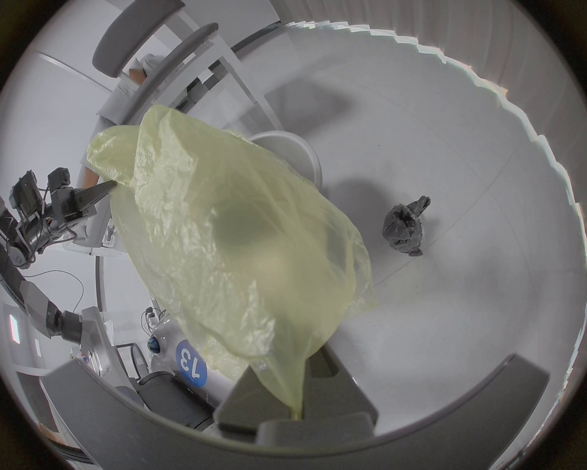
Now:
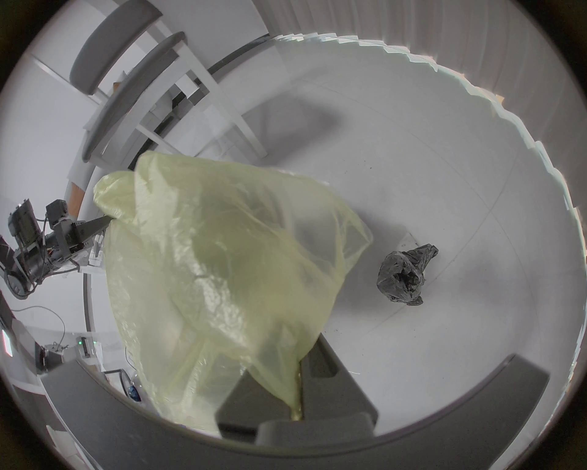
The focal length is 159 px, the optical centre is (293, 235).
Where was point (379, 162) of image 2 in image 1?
[386, 140]
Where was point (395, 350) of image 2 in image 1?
[399, 304]
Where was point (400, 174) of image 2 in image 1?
[404, 151]
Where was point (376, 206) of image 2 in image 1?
[382, 177]
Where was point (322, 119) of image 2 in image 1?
[335, 102]
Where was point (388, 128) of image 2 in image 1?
[394, 112]
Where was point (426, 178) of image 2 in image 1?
[427, 155]
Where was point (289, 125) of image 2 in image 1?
[305, 108]
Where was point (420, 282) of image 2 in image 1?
[417, 226]
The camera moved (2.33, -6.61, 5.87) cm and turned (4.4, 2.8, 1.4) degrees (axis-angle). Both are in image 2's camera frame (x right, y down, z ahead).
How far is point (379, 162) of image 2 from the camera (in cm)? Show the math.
In image 1: (386, 140)
Lens distortion: too large to triangulate
Depth by eye ≈ 38.2 cm
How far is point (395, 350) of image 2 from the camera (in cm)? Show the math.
In image 1: (399, 304)
Lens distortion: too large to triangulate
Depth by eye ≈ 26.6 cm
